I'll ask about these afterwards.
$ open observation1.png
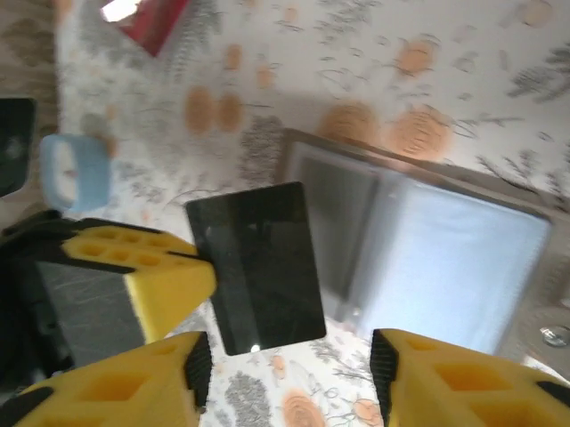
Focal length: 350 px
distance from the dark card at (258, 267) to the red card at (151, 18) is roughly 24.0 centimetres
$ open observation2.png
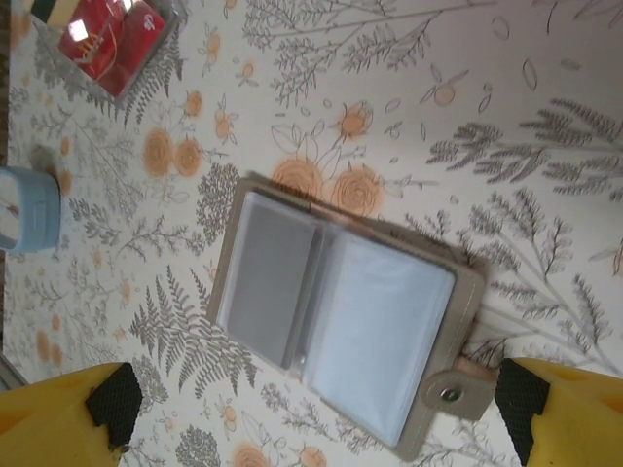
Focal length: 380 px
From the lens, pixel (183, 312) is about 29.6 centimetres away.
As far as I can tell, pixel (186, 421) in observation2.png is 29.9 centimetres from the camera.
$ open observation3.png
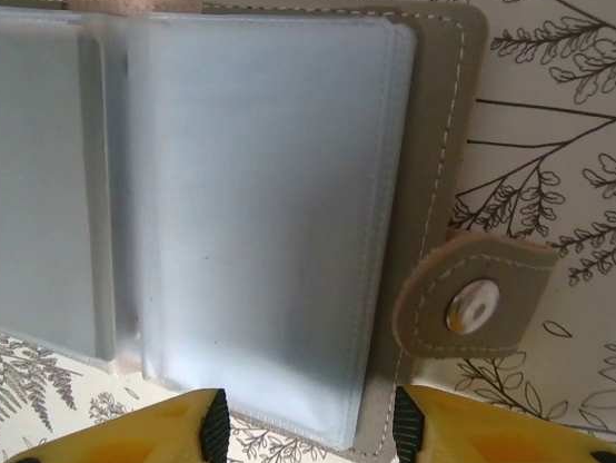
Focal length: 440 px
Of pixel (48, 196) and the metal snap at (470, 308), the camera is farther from pixel (48, 196).
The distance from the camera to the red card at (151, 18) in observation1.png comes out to 28.0 centimetres.
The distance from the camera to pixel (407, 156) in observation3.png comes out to 8.3 centimetres.
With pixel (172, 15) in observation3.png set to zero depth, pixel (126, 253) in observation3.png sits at 2.1 centimetres.
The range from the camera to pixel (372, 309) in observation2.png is 19.2 centimetres.
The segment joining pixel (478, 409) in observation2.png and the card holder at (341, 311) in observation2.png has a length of 7.7 centimetres.
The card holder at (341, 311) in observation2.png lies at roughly 20.1 centimetres from the camera.
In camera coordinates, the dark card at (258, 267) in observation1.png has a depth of 16.1 centimetres.
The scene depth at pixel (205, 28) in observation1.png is 27.1 centimetres.
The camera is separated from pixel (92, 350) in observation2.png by 38.8 centimetres.
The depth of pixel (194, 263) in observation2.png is 28.5 centimetres.
